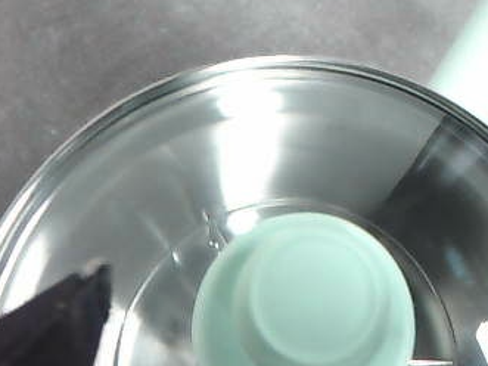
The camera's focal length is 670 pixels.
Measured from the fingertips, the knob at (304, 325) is 1.2 cm away.
